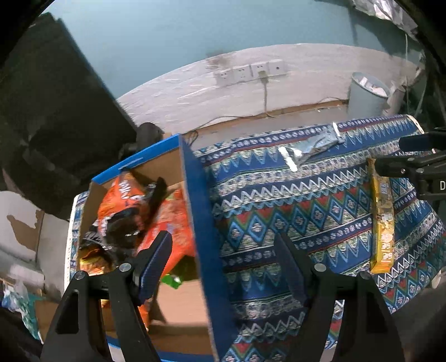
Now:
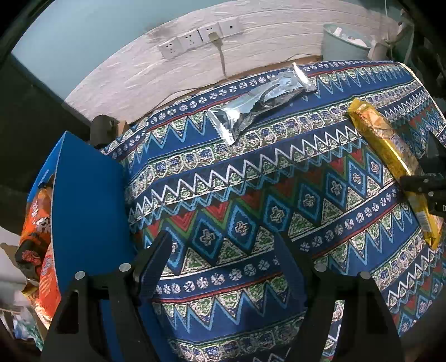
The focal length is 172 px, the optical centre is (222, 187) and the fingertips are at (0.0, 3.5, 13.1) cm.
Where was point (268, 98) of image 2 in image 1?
[318, 146]
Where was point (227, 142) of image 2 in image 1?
[292, 169]
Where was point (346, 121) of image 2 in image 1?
[360, 164]
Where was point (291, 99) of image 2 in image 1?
[329, 147]
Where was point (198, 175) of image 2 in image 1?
[274, 186]
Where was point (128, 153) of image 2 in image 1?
[212, 163]
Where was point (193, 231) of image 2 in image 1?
[271, 220]
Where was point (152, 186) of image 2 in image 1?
[243, 189]
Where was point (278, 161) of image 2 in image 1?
[320, 185]
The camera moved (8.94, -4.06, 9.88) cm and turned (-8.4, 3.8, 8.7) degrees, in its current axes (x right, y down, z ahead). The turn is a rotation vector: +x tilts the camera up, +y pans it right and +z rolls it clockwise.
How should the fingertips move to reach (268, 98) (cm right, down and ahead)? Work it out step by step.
In image 1: (318, 146)
Lens distortion: too large to triangulate
Depth by eye: about 16.6 cm
Right of the camera: about 5.1 cm
Down from the camera: about -9.9 cm
Offset = (right, down, depth) - fingertips = (5.1, -9.9, 16.6) - (0.0, 3.5, 13.1) = (5.1, -13.4, 3.5) cm
Between the fingers? no
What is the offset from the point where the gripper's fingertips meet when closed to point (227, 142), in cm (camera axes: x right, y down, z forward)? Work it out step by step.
In image 1: (292, 169)
Lens distortion: too large to triangulate
Depth by eye: about 18.1 cm
Right of the camera: about 0.6 cm
Down from the camera: about -4.9 cm
Offset = (right, down, depth) - fingertips = (0.6, -4.9, 18.1) - (0.0, 3.5, 13.1) = (0.6, -8.4, 5.0) cm
Between the fingers? no
